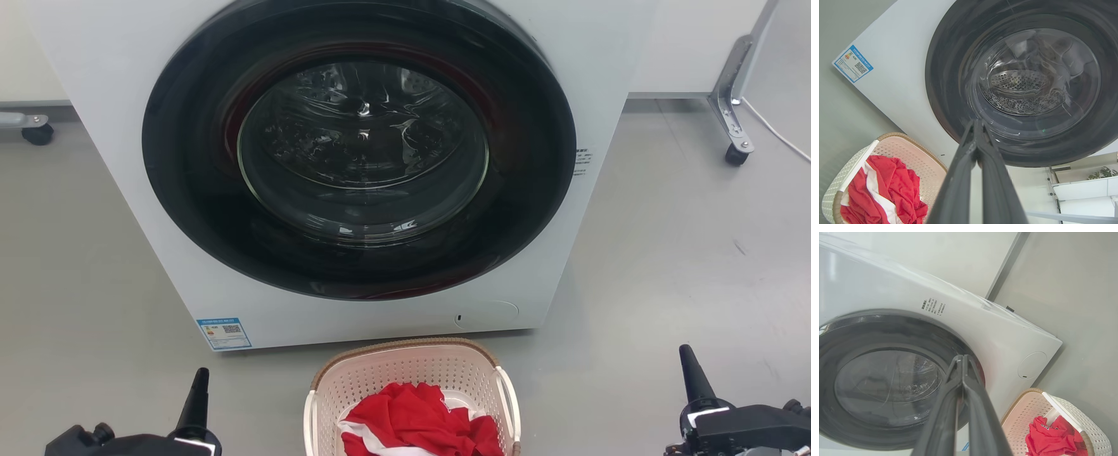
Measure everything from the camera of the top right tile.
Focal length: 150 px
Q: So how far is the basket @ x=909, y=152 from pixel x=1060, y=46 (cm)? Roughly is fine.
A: About 51 centimetres.
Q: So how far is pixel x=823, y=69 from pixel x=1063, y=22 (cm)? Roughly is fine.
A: About 60 centimetres.
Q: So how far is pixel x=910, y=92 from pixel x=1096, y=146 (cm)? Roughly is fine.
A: About 55 centimetres.
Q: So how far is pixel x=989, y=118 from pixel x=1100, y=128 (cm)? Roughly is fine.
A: About 29 centimetres.
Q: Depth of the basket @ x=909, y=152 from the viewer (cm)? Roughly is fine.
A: About 50 centimetres.
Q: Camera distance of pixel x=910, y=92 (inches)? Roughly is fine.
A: About 18 inches.
